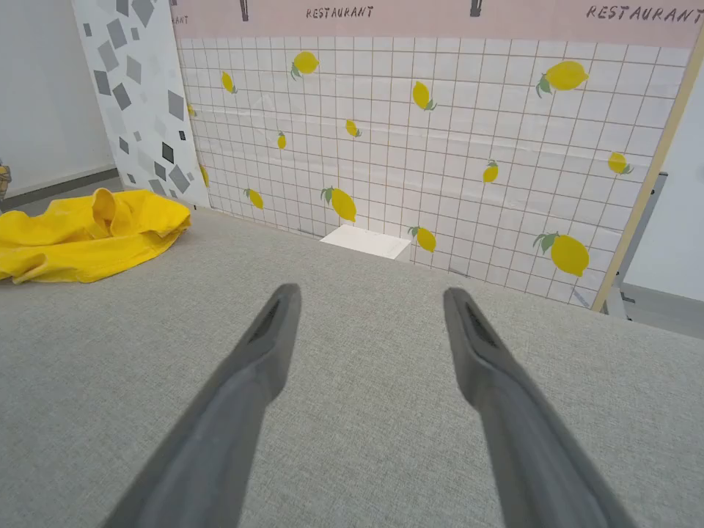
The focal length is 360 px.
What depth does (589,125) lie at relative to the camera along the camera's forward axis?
65.9cm

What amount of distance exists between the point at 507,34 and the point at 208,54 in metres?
0.798

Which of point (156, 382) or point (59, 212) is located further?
point (59, 212)

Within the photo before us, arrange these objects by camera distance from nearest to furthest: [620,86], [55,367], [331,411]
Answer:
[331,411], [55,367], [620,86]

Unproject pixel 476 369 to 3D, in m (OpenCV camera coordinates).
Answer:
(0.028, 0.024, 0.081)

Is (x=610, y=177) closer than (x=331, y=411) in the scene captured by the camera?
No

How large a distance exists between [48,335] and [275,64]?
846 millimetres

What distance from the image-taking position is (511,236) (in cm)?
82.4

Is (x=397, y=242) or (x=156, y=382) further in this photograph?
(x=397, y=242)

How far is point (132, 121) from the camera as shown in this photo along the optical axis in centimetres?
130.1

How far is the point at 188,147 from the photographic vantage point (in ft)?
3.995

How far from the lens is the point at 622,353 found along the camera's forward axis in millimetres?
305

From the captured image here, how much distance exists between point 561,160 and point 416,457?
699 millimetres

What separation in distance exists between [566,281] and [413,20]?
0.657 m

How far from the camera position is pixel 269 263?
423mm

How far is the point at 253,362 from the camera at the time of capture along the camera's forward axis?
8.0cm

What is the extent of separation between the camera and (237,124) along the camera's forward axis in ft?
3.533

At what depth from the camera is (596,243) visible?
0.739 metres

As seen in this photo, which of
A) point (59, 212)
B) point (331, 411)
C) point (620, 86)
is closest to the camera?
point (331, 411)

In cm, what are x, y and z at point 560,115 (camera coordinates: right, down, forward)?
(40.0, -28.5, 67.5)

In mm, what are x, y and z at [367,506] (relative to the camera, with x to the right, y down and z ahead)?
(8, 133, 195)

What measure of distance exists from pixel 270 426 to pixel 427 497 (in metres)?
0.105

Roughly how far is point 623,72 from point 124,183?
170.8 cm
